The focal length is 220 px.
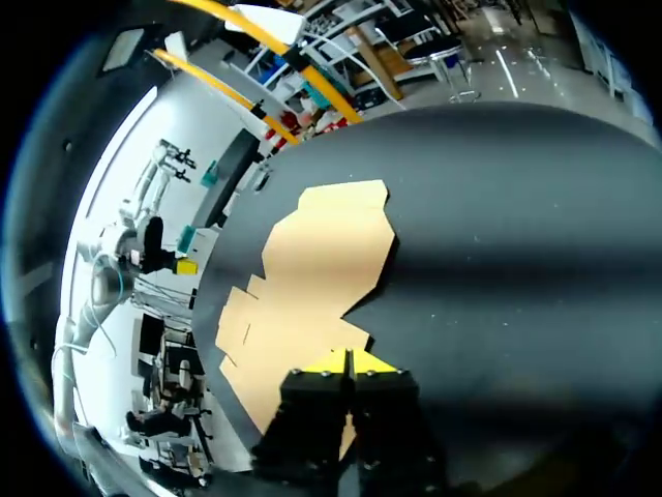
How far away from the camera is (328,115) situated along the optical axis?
2.054 m

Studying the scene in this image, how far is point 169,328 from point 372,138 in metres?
2.216

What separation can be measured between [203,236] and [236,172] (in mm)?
1635

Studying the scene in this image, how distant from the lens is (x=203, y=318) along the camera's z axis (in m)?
0.548

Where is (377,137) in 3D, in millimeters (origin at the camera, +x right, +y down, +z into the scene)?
(55, -231, 337)

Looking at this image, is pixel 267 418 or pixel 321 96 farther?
pixel 321 96

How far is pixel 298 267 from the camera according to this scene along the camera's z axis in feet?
1.047

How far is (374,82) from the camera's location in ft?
6.148

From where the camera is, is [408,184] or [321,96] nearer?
[408,184]

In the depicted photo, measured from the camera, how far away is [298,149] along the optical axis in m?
0.547

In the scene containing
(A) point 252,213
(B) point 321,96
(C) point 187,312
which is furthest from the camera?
(B) point 321,96

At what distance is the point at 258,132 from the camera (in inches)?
106.94

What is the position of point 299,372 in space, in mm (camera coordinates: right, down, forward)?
(-19, 43, 79)

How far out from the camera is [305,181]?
424 mm

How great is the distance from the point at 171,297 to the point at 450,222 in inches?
83.84

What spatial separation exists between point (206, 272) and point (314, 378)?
0.782 m

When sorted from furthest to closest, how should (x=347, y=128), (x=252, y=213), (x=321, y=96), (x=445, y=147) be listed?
(x=321, y=96) > (x=252, y=213) > (x=347, y=128) > (x=445, y=147)

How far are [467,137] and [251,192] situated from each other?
2.132 feet

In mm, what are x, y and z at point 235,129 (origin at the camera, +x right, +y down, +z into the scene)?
(-1654, -2032, 2452)

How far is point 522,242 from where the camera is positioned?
0.479 feet

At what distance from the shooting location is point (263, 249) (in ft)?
1.390

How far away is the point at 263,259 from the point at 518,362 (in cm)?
41.5

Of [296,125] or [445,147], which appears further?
[296,125]
